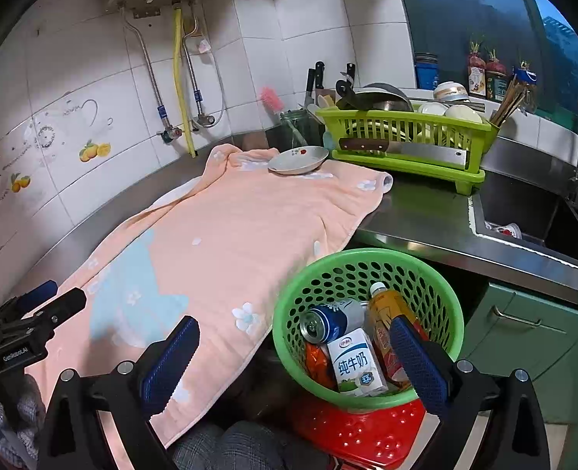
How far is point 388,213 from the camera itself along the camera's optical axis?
0.429 meters

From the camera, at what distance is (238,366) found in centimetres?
26.5

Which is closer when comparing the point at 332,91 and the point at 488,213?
the point at 488,213

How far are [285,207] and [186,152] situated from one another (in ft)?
1.522

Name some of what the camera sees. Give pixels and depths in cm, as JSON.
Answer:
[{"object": "green perforated basket", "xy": [324, 266], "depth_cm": 39.6}, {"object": "green dish rack", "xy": [403, 164], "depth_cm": 47.8}, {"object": "red stool", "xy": [355, 433], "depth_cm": 33.3}, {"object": "white milk carton", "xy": [355, 367], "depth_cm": 30.1}, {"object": "orange wrapper", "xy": [317, 361], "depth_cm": 35.0}, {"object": "yellow tea bottle", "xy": [382, 309], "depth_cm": 33.5}]

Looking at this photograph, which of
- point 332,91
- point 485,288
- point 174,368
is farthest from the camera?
point 332,91

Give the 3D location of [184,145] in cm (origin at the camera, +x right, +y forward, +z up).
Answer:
(-34.7, 70.6, 30.5)

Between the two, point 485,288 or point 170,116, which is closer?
point 485,288

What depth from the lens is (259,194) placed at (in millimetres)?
577

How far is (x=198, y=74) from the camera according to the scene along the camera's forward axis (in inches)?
25.36

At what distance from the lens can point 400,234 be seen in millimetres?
374

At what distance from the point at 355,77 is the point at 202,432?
1029mm

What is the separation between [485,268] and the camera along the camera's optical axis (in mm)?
286

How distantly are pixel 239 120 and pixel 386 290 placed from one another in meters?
0.753

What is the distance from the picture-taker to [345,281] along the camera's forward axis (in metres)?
0.421

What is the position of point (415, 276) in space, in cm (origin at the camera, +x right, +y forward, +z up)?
(21.2, 35.6, -6.6)

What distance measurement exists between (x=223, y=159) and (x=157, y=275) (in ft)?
1.707

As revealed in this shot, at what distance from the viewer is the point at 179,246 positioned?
46.0 cm
